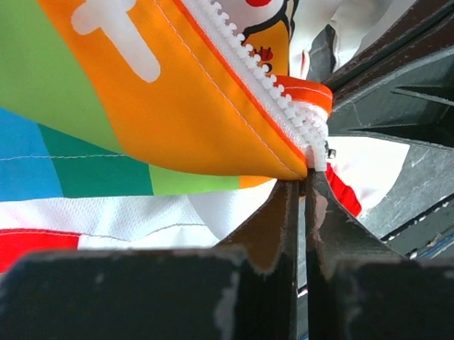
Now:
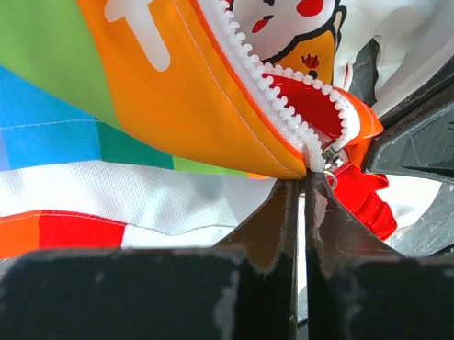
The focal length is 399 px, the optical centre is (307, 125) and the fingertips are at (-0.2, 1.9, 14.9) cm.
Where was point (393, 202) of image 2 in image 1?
[357, 186]
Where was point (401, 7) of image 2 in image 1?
out of view
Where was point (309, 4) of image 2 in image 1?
out of view
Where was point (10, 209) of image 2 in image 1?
out of view
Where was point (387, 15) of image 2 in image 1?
[341, 0]
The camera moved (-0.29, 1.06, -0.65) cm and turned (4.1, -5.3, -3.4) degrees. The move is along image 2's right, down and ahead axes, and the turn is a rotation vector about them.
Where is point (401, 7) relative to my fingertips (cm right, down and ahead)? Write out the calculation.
Same point in image 1: out of view, so can't triangulate
Depth by eye: about 19.0 cm
Right of the camera = (x - centre x) * depth / focal length = (401 - 307) * 19.0 / 399 = 4.5 cm
Down from the camera = (y - centre y) * depth / focal length = (7 - 125) * 19.0 / 399 = -5.6 cm
From the fingertips = (right, down, depth) - fingertips = (4.5, -5.6, 19.0) - (-0.2, 1.9, 14.9) = (4.7, -7.5, 4.1) cm
Would the fingertips close on that exact spot? no
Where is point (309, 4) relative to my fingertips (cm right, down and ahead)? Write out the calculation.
Same point in image 1: out of view, so can't triangulate
Depth by eye: about 18.4 cm
Right of the camera = (x - centre x) * depth / focal length = (309 - 307) * 18.4 / 399 = 0.1 cm
Down from the camera = (y - centre y) * depth / focal length = (4 - 125) * 18.4 / 399 = -5.6 cm
From the fingertips = (right, down, depth) - fingertips = (0.1, -5.6, 18.4) - (-0.2, 1.9, 14.9) = (0.3, -7.5, 3.5) cm
Would the fingertips close on that exact spot? no
